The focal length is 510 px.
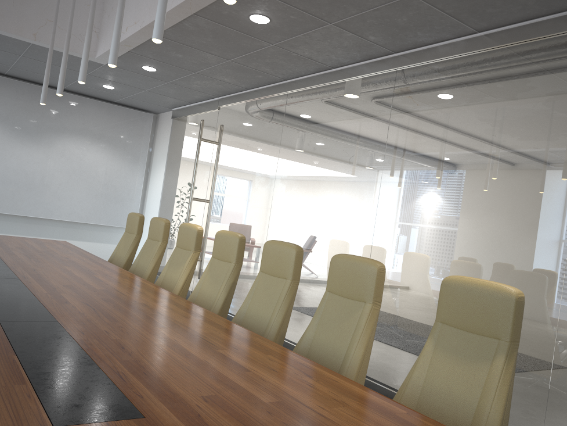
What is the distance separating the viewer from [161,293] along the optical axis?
3.79 meters

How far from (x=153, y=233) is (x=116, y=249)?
1.01 m

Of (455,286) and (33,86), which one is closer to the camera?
(455,286)

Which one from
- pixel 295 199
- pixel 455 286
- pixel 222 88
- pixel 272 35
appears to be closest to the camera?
pixel 455 286

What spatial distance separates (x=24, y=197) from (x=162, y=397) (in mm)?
9138

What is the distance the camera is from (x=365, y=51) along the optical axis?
18.3 ft

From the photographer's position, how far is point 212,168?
8704 mm

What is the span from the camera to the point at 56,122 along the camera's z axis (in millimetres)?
9889

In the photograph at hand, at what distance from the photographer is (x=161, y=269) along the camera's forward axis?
989 cm

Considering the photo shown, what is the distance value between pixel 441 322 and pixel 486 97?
2685mm

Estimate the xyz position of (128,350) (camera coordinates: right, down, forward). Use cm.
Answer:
(-67, 60, 222)

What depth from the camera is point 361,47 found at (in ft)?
18.0

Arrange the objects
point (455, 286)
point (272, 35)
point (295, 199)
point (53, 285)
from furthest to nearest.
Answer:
point (295, 199) → point (272, 35) → point (53, 285) → point (455, 286)

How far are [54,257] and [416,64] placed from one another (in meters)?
4.09

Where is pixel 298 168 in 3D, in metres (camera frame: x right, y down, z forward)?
(0.20, -0.58, 6.72)

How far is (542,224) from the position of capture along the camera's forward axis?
13.3 feet

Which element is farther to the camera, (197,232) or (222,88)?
(222,88)

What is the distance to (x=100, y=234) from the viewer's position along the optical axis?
35.1 feet

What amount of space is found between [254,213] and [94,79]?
152 inches

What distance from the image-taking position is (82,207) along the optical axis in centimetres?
1027

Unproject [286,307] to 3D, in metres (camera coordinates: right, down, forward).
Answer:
(0.02, 0.66, 3.59)

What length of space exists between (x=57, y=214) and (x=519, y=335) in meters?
9.41

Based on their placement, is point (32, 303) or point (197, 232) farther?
point (197, 232)
